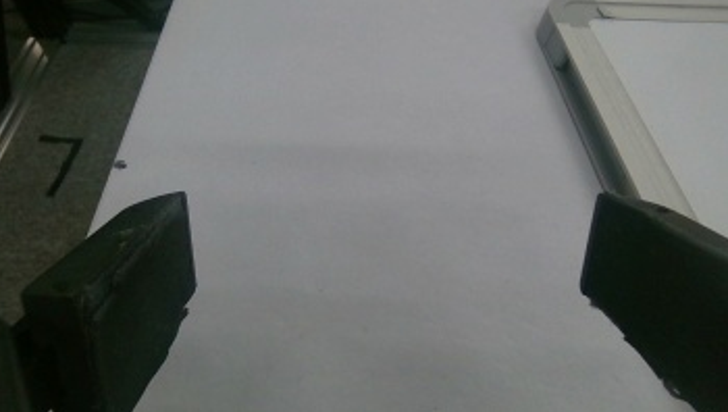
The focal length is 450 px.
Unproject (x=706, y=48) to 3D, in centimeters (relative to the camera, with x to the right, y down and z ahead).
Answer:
(15.3, -7.0, 20.8)

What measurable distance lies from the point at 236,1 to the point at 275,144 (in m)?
0.092

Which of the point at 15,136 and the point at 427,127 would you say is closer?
the point at 427,127

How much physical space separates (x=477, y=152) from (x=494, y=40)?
0.234 feet

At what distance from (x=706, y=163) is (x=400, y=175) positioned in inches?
4.38

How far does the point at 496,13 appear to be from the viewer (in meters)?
0.221

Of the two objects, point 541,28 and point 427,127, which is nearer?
point 427,127

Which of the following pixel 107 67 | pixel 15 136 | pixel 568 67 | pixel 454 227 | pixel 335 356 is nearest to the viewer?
pixel 335 356

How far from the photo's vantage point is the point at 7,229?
81.2cm

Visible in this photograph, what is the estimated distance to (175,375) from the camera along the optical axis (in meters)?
0.113

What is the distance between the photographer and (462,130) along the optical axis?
17.4cm

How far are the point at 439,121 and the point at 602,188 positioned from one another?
0.062 m

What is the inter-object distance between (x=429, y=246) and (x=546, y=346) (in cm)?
4.3

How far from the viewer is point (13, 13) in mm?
1095

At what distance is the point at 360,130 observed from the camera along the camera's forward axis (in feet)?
0.552

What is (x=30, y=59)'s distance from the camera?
1.041m

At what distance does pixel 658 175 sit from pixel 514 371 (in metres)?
0.086

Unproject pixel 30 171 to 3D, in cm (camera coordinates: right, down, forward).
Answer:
(-68.7, -7.1, 88.8)

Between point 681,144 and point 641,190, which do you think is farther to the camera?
point 681,144

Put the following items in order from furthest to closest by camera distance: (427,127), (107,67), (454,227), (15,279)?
(107,67) → (15,279) → (427,127) → (454,227)

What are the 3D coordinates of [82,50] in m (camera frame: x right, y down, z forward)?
(-0.718, -0.395, 1.107)

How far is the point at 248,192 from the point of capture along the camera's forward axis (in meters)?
0.147

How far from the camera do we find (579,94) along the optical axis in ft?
0.605
